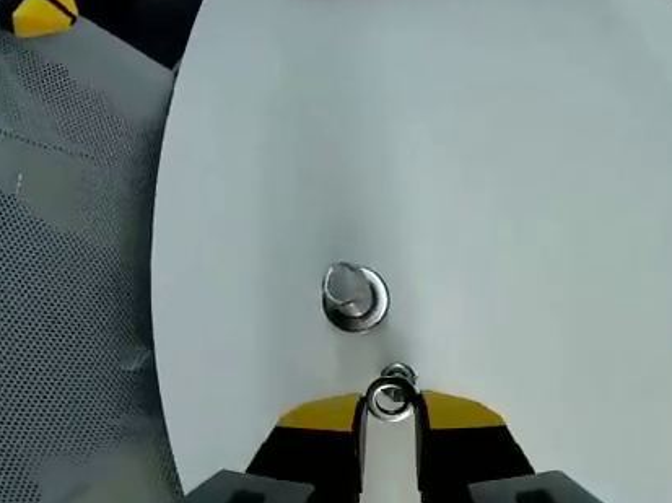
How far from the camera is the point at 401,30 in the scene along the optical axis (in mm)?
262

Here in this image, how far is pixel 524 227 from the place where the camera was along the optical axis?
0.201 metres

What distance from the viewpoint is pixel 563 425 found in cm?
16.3

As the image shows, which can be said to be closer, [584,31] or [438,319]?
[438,319]

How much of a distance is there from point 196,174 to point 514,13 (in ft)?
1.128

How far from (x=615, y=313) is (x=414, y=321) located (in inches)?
5.74

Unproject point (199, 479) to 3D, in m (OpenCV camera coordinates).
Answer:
(-0.099, 0.155, 0.185)

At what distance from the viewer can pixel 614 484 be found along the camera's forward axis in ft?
0.461

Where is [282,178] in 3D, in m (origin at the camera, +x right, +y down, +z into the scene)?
(-0.038, -0.050, 0.233)

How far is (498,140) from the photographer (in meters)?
0.220

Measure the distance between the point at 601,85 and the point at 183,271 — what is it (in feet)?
1.285

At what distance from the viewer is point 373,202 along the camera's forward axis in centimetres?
21.9

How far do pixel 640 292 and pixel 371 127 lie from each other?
23.6 cm

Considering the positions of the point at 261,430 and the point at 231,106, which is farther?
the point at 231,106

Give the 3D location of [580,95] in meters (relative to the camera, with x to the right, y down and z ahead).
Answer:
(0.210, -0.139, 0.222)

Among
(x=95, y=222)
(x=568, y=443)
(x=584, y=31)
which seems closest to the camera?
(x=568, y=443)

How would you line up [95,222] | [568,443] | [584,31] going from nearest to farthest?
[568,443] < [95,222] < [584,31]

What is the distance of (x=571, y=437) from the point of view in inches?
6.30

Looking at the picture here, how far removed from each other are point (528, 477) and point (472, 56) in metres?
0.300

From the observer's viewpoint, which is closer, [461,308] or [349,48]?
[461,308]

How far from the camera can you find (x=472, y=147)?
22.1 cm

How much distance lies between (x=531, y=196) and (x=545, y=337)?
9.7cm

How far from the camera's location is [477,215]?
0.681 feet
